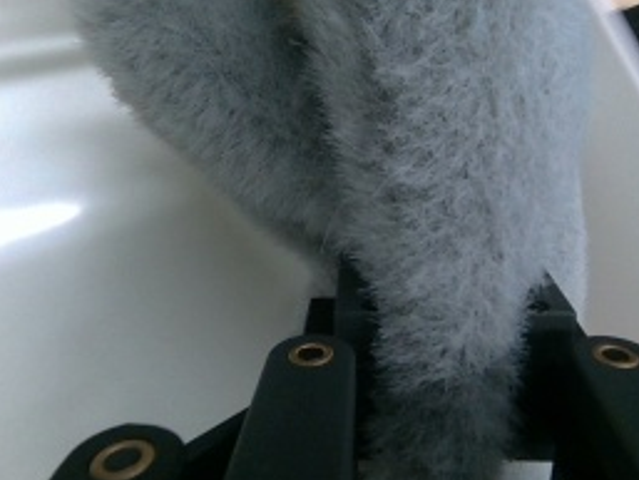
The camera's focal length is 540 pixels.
For the log: distance between the surface at (413, 401) and the point near (453, 187) in centimeters?
approx 3.2 centimeters
How far does the point near (453, 187) lie from the point of view of this shot in centimeters?
The camera is 7.6 centimeters from the point near (453, 187).
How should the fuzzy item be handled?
Grip it gently but securely, since it looks soft and could be squashed or slip.
Is the distance from the camera to the surface at (108, 115) smaller than the distance from the camera to the surface at (413, 93)?
nope
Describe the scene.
A black gripper with brass-coloured rings at its joints is holding part of a fuzzy grey object. Behind it is a smooth, pale surface with a bright reflection on the left.
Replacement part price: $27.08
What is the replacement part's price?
The replacement part costs $27.08.
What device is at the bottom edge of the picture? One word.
Gripper
